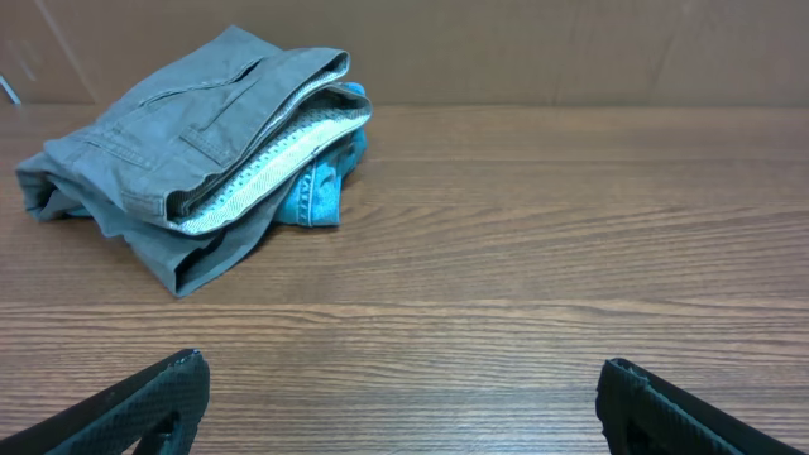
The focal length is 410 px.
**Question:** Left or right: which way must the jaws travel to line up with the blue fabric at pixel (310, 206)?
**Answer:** left

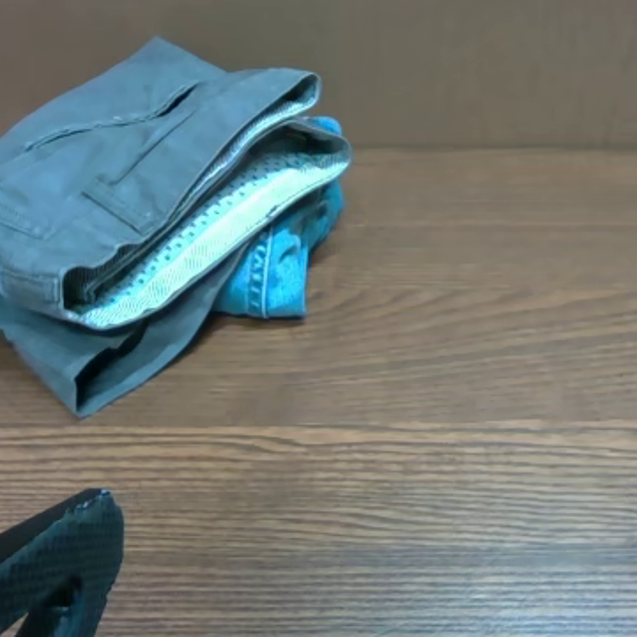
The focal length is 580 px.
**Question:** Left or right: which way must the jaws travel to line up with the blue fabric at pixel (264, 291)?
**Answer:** left

